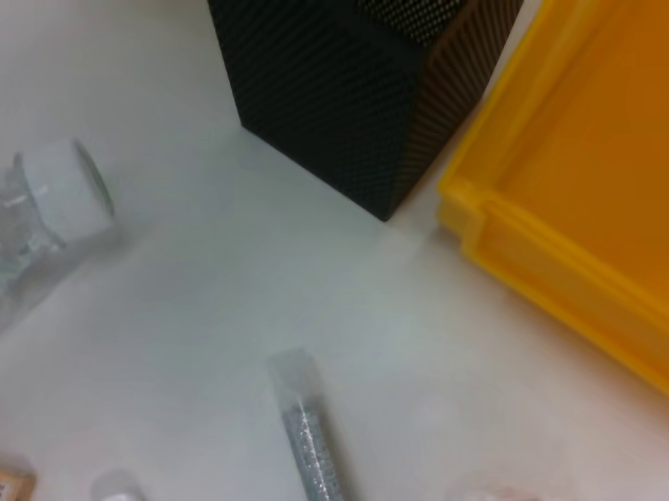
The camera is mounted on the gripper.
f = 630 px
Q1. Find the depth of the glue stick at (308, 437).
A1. Somewhere near 21.3 centimetres.

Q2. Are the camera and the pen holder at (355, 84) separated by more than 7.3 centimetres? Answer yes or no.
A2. yes

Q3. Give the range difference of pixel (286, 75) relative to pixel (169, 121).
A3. That's about -6.5 centimetres.

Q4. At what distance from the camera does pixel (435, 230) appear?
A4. Looks like 24.3 centimetres.

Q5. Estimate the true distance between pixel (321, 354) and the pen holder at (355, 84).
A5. Estimated: 10.1 centimetres.

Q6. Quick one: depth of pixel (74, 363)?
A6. Pixel (74, 363) sits about 22.4 centimetres away.

